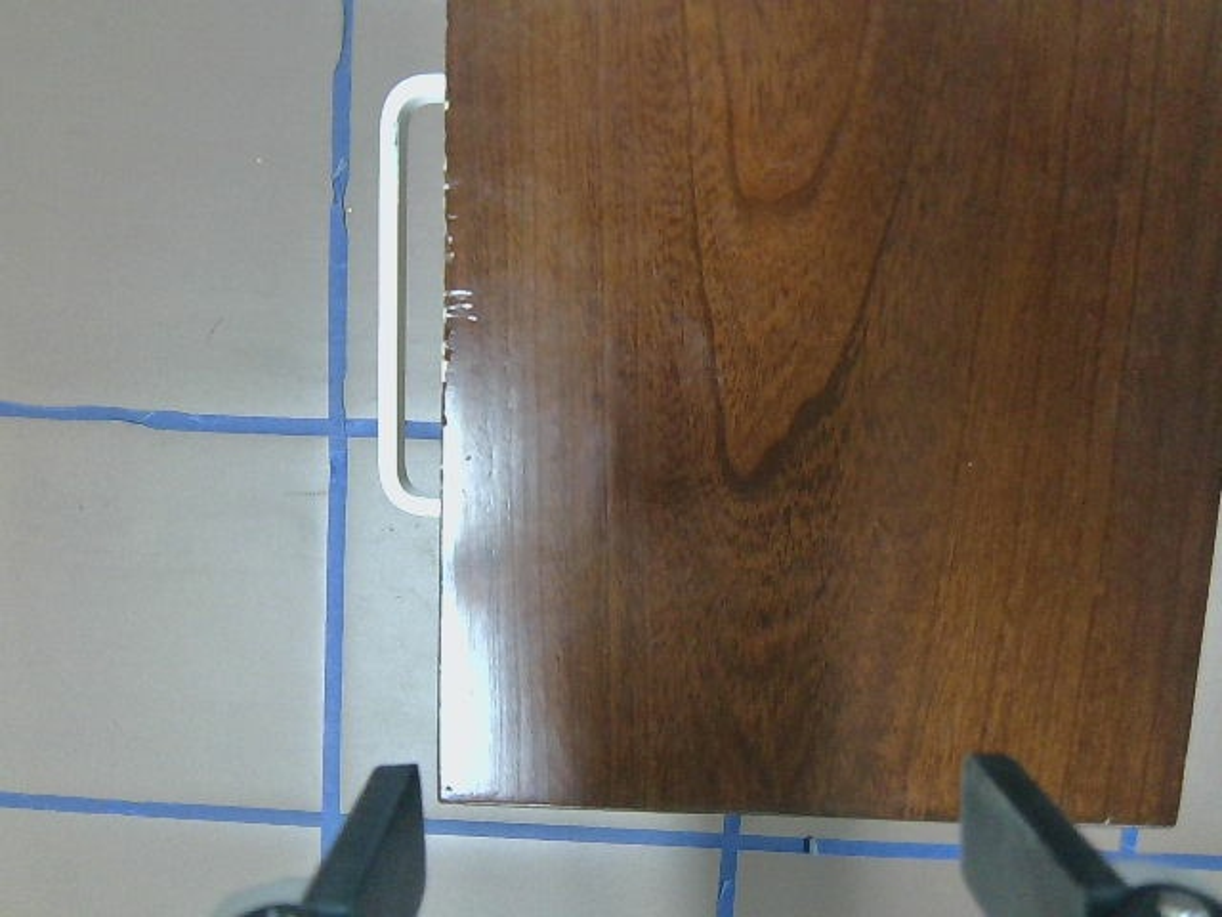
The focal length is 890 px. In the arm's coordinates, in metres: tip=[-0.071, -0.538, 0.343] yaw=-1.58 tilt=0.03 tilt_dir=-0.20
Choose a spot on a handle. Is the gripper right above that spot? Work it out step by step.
Handle: pixel (422, 90)
Spot straight below the gripper: (654, 599)
Offset right in the image: about -0.081 m
Offset up in the image: about 0.182 m
Image right, in the arm's axes = (cos(yaw), sin(yaw)) = (cos(-1.58), sin(-1.58)) = (-0.009, -1.000)
Image up, in the arm's axes = (-sin(yaw), cos(yaw)) = (1.000, -0.009)
Move = offset right * image right + offset up * image up = -0.081 * (-0.009, -1.000) + 0.182 * (1.000, -0.009) = (0.183, 0.079) m
New position = tip + move = (-0.071, -0.538) + (0.183, 0.079) = (0.112, -0.459) m
Length of the move = sqrt(0.183^2 + 0.079^2) = 0.199 m
Lined up (within 0.02 m)? 0.199 >= 0.02, so no
